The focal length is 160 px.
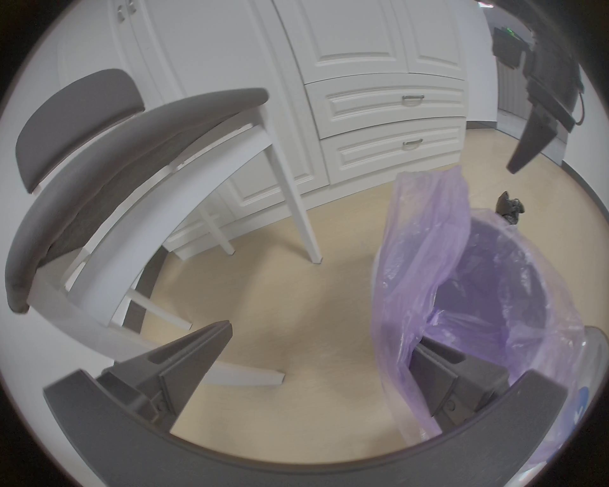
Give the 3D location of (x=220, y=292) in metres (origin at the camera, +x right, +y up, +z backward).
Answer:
(-0.288, -0.169, -0.519)

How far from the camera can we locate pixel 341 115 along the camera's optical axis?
0.441 meters

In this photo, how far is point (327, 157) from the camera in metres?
0.539

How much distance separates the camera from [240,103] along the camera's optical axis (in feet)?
0.485

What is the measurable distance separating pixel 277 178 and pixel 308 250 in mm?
217

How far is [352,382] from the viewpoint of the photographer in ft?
0.853

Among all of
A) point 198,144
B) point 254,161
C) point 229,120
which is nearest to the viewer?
point 229,120

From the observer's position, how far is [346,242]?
514 millimetres

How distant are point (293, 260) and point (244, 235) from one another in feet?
1.000

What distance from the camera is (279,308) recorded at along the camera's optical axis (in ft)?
1.394

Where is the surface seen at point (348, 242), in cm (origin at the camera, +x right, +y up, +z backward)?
(14.1, 0.5, -51.2)

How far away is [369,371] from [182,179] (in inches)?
16.81

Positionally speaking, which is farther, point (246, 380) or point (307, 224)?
point (307, 224)

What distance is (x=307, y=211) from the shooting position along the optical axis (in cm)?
69.3

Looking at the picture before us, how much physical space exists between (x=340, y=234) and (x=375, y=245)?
4.71 inches

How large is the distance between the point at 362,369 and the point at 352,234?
15.16 inches

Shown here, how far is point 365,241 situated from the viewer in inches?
19.48

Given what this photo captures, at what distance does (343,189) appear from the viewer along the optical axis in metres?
0.654

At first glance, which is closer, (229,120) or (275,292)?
(229,120)

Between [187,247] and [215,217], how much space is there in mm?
241

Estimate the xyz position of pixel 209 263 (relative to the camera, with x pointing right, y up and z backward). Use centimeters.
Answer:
(-40.6, -8.5, -64.2)

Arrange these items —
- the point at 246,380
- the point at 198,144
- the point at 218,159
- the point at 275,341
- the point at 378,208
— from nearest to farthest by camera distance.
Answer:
the point at 218,159 → the point at 246,380 → the point at 198,144 → the point at 275,341 → the point at 378,208
